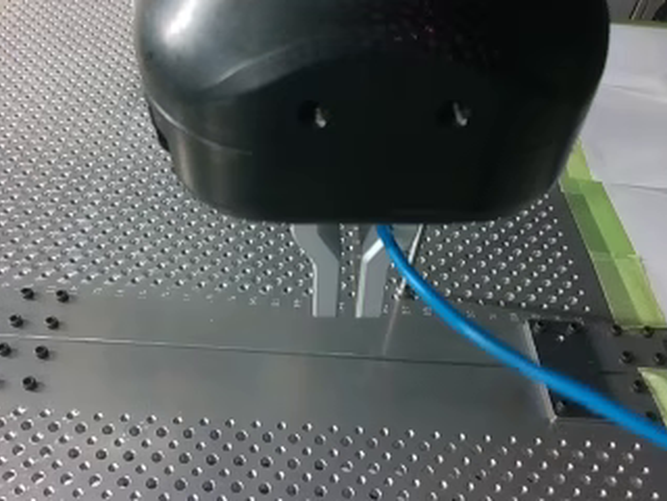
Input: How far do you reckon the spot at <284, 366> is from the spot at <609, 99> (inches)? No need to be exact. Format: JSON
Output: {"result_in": 25}
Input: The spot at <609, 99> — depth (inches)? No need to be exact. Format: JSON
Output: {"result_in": 35}
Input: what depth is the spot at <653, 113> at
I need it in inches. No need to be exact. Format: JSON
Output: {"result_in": 35}
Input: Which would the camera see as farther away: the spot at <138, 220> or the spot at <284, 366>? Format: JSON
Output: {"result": "spot at <138, 220>"}
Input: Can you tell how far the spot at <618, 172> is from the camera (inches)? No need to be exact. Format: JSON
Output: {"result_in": 30}
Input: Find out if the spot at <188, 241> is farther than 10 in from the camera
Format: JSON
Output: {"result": true}
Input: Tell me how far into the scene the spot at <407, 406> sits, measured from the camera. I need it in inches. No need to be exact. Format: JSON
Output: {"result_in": 20}
